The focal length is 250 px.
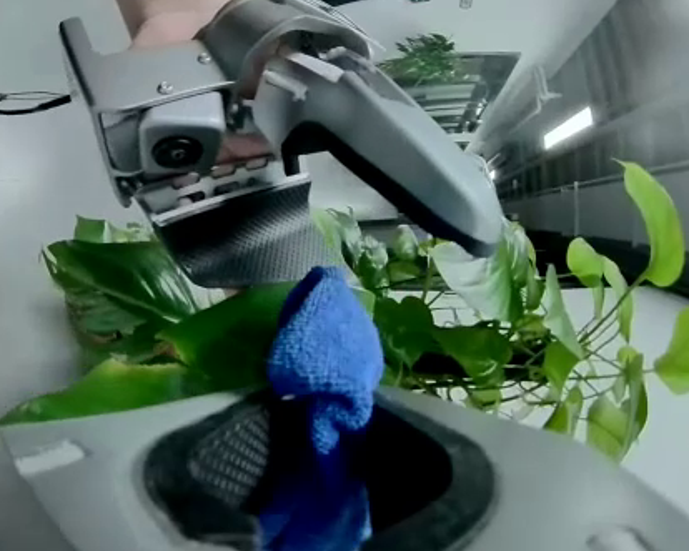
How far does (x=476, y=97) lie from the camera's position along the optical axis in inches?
132.90

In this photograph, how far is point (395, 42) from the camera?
7.015ft

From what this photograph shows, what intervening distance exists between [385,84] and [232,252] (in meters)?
0.105

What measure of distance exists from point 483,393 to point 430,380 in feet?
0.337

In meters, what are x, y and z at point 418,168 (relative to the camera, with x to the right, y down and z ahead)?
(0.024, -0.034, 0.075)

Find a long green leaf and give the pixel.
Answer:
(230, 348)

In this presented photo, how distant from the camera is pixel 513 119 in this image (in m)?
3.601

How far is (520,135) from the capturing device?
352.6cm

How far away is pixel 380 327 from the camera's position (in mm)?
386

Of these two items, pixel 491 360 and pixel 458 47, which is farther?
pixel 458 47

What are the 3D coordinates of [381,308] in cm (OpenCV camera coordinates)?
(6.0, 5.3, 39.8)

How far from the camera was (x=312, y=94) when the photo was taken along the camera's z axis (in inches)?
3.07

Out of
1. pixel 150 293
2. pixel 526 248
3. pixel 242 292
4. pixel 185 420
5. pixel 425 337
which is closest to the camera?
pixel 185 420

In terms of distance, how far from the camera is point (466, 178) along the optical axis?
76mm

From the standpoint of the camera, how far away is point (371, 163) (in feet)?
0.263

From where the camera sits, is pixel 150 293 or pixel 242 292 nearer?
pixel 242 292

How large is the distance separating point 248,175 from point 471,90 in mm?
4690

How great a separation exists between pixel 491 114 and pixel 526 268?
5.339 meters
